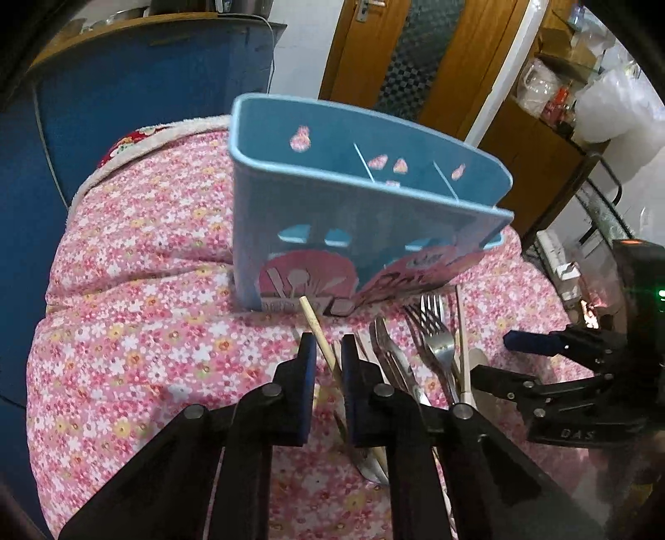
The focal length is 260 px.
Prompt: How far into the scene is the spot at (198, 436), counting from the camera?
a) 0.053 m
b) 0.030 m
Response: a) 0.053 m

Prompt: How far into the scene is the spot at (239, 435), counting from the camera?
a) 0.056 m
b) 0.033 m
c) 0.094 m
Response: a) 0.056 m

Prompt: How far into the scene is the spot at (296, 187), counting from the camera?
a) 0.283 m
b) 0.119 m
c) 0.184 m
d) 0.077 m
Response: d) 0.077 m

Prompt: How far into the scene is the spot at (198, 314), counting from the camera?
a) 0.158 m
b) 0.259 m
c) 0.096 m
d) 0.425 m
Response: a) 0.158 m

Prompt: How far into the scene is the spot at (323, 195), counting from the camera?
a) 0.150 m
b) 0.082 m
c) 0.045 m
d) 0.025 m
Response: b) 0.082 m

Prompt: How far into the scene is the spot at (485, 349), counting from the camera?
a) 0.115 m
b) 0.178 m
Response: b) 0.178 m

